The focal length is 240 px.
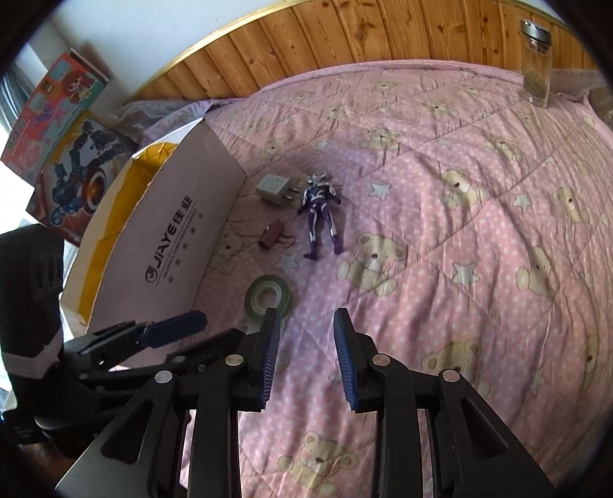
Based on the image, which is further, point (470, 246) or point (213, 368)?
point (470, 246)

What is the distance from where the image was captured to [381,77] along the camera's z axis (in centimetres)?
37.9

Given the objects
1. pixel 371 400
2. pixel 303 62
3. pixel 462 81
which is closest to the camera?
pixel 371 400

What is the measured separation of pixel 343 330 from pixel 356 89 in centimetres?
46.4

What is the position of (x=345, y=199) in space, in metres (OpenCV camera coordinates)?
(0.047, -0.060, 0.256)

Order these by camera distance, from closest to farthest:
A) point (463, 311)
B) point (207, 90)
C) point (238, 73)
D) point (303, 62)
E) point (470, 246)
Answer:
point (463, 311) → point (470, 246) → point (303, 62) → point (238, 73) → point (207, 90)

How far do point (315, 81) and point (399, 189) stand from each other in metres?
0.410

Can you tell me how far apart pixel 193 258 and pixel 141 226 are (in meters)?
0.081

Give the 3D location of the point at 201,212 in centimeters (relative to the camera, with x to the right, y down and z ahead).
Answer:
(-12.5, -5.1, 26.7)

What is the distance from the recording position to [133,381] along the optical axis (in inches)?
3.17

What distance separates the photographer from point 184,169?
9.22 inches

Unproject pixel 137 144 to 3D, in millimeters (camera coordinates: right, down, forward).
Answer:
(-641, -421, 675)

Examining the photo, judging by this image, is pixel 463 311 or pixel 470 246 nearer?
pixel 463 311

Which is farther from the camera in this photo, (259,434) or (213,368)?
(259,434)

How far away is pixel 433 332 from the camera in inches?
6.38

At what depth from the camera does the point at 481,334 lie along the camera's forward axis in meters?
0.143

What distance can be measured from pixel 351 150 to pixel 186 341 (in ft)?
1.045

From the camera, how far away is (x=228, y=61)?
18.26 inches

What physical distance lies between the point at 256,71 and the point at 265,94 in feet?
0.275

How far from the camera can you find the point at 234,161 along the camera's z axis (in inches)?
12.34

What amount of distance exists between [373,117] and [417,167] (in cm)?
13.4

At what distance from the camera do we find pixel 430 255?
0.634 feet

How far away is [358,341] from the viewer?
0.093 metres
